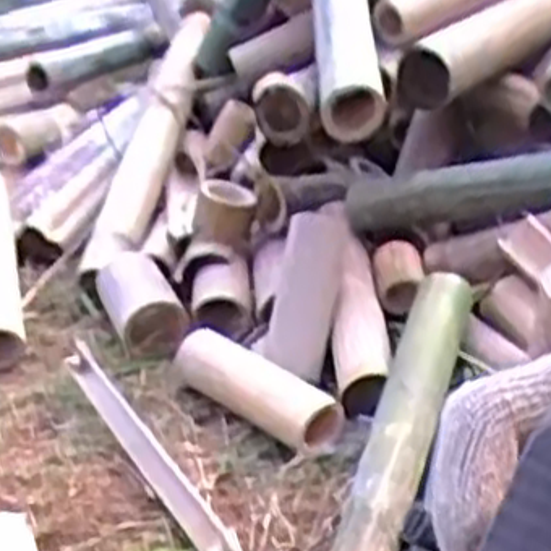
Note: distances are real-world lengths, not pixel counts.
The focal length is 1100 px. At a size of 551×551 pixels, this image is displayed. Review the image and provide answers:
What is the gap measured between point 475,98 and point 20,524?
72.0 cm

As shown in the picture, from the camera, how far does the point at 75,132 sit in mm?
2009

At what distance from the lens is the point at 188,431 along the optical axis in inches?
44.13

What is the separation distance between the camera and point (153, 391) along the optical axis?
119.9 cm

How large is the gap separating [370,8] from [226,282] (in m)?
0.390

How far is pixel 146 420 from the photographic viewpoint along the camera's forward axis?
1149 mm

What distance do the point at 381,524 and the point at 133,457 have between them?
0.918 ft

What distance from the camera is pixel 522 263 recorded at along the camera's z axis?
46.74 inches

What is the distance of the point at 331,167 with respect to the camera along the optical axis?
1480 mm

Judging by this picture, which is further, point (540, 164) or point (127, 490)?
point (540, 164)

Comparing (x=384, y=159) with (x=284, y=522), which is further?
(x=384, y=159)

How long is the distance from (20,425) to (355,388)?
0.368 meters

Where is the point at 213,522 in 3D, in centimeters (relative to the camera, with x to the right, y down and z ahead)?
(-5.8, 23.0, 100.6)

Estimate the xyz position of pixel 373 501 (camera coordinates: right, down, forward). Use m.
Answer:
(0.086, 0.197, 0.946)

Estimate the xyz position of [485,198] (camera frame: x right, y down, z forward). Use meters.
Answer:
(0.241, -0.088, 1.279)

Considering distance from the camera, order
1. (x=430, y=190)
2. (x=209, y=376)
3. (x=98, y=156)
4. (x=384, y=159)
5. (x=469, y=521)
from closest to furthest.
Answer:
(x=469, y=521), (x=209, y=376), (x=430, y=190), (x=384, y=159), (x=98, y=156)

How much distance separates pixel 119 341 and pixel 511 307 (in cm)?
44.6

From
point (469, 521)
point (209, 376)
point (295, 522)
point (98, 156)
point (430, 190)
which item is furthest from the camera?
point (98, 156)

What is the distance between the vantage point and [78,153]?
189.8 cm

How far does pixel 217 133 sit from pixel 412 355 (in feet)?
1.755

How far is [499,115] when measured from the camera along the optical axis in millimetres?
1377

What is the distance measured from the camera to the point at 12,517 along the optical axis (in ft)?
3.318
